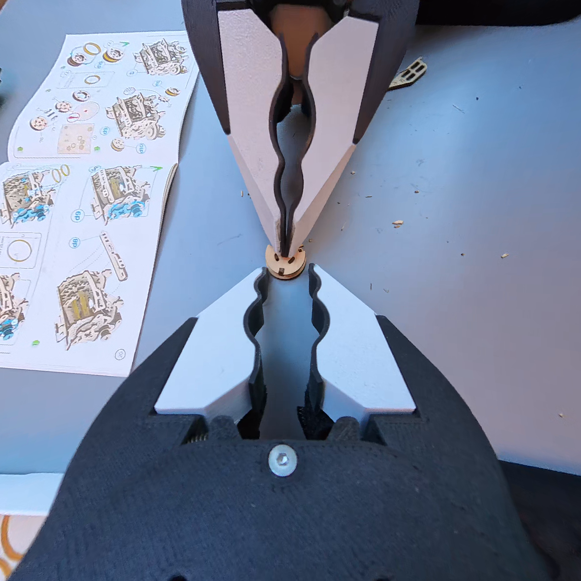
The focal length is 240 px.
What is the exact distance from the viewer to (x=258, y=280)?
0.118 meters

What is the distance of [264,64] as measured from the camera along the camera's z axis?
0.333ft

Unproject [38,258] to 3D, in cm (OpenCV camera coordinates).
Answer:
(-17.4, -2.2, 16.8)

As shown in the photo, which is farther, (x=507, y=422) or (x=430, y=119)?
(x=430, y=119)

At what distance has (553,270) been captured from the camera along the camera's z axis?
0.146 metres

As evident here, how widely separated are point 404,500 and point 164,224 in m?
0.190

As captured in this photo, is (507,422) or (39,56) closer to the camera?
(507,422)

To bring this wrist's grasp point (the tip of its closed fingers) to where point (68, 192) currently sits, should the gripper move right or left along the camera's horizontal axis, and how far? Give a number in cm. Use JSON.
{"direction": "left", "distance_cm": 16.2}

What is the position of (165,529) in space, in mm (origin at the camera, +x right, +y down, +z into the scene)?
(-21, 41, 42)

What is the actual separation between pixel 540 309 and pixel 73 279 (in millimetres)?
291

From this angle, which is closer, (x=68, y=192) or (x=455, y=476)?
(x=455, y=476)

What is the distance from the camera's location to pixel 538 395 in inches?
5.05

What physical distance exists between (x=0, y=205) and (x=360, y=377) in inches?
10.67

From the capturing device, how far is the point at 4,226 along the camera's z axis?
0.574ft

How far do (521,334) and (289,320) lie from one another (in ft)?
0.430

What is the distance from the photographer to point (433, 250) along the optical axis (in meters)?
0.155

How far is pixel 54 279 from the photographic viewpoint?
0.164 m

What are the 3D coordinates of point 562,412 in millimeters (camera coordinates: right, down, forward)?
(140, 63, 125)

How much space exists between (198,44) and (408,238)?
14.4 centimetres

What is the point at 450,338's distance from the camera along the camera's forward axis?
139 millimetres

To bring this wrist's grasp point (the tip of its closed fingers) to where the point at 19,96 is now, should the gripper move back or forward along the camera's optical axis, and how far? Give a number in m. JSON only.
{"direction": "forward", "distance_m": 0.066}

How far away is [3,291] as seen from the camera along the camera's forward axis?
0.537 ft

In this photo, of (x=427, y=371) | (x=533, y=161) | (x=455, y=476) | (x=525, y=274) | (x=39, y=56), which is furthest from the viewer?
(x=39, y=56)

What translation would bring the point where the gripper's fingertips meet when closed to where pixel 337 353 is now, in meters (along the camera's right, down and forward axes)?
(0.016, 0.035, -0.074)

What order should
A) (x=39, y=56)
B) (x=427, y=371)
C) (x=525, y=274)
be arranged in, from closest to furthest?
(x=427, y=371) → (x=525, y=274) → (x=39, y=56)

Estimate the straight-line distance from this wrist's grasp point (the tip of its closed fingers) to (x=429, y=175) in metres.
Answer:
0.119

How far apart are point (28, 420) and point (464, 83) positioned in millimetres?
375
